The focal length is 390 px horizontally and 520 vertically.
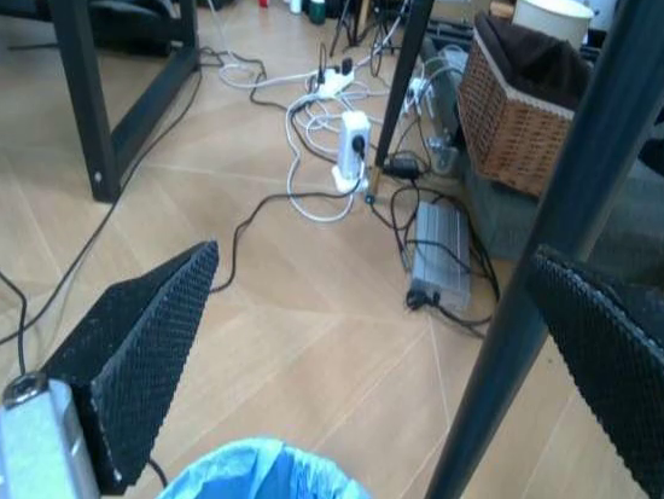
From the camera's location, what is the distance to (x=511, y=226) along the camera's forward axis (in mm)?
1014

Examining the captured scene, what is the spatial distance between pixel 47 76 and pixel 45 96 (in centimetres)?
12.3

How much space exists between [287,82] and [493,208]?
3.144 feet

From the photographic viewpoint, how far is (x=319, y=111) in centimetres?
149.2

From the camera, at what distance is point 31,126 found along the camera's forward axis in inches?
47.67

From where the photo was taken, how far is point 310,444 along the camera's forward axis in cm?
68.2

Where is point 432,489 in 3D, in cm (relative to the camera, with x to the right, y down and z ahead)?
(11.6, 20.6, 44.1)

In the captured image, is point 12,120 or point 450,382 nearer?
point 450,382

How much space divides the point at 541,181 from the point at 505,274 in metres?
0.204

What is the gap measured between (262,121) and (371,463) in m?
0.999

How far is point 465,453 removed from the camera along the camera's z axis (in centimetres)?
39.8

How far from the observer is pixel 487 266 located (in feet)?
3.377

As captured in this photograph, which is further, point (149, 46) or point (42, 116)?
point (149, 46)

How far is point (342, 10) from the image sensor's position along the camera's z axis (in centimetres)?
221.9

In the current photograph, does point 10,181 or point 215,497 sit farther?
point 10,181

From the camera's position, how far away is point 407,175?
126.3cm

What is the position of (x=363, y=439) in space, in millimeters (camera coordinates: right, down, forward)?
(59, 255, 699)

